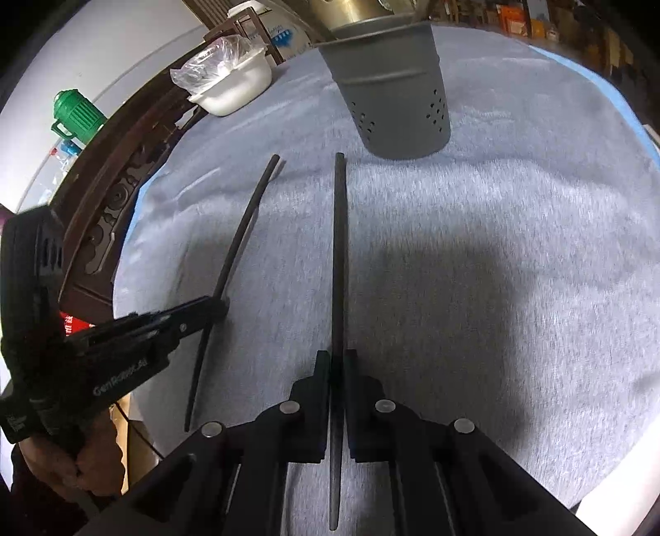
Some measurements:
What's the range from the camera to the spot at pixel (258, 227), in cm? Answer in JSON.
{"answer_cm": 19.3}
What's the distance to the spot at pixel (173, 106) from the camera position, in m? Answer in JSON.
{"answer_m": 0.422}
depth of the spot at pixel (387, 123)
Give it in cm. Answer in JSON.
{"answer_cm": 13.6}
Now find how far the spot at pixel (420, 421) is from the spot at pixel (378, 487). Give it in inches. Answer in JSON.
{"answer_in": 2.5}
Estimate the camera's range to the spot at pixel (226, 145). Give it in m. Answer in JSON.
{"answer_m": 0.302}
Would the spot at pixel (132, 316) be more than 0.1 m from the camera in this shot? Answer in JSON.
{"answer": true}
